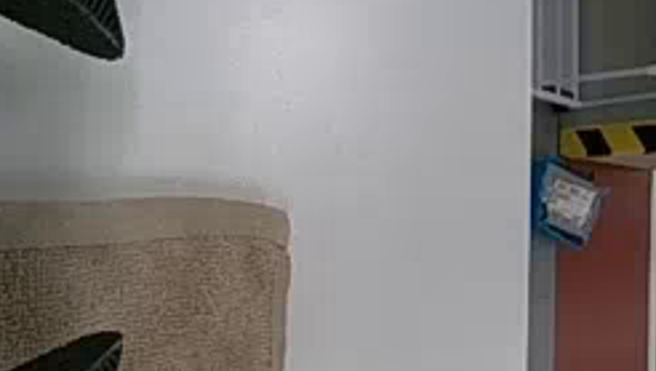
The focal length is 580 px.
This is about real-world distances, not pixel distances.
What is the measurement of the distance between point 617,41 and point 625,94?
183 mm

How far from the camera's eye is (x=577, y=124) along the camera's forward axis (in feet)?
6.346

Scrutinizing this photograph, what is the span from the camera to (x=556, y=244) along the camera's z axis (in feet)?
6.585

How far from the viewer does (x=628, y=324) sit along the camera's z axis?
2.406 meters

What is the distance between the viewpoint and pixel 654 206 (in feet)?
8.535

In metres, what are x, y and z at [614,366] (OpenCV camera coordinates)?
(1.188, 0.751, 2.327)

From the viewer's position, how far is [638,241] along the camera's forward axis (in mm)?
2493

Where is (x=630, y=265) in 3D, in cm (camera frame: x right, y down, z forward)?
(130.9, 34.6, 243.6)

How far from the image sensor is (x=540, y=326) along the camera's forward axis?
193.9 centimetres

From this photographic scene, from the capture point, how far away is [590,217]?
5.995 ft

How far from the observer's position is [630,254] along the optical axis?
95.93 inches

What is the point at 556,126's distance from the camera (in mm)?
1973

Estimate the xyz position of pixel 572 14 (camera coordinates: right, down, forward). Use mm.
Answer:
(819, -573, 1911)
